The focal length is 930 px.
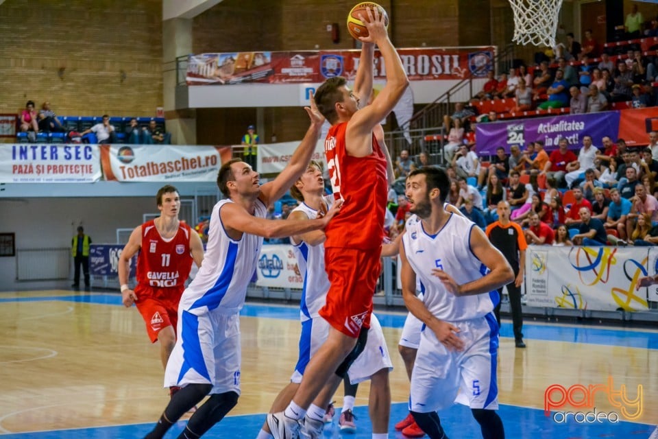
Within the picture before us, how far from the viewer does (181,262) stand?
910 centimetres

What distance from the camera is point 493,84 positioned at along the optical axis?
24984 millimetres

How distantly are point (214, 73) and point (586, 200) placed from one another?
14399 millimetres

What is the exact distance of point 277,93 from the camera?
90.4 feet

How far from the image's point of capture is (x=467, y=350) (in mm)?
5824

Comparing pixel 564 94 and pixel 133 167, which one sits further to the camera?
pixel 133 167

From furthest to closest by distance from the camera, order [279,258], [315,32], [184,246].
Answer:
[315,32]
[279,258]
[184,246]

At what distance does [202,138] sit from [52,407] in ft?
77.6

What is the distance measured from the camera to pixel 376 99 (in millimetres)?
5461

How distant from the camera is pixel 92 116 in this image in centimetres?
3078

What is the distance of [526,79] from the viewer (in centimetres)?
2320

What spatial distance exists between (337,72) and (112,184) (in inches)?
295

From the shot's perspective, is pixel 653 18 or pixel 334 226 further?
pixel 653 18

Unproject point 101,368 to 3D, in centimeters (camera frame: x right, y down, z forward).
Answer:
(-283, 186, 1165)

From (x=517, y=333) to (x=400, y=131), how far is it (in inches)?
515

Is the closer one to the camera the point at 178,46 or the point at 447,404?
the point at 447,404

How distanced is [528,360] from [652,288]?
3.94 meters

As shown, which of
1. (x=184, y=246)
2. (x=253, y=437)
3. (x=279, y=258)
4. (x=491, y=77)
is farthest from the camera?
(x=491, y=77)

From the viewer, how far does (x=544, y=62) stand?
23.3 metres

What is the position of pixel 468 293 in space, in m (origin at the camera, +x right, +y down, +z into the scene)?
(0.85, 0.45, 5.68)

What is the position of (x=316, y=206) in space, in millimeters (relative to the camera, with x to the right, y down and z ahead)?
(-98, -98, 7234)

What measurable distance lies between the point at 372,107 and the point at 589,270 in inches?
419

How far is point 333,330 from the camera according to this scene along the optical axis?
5.58 meters
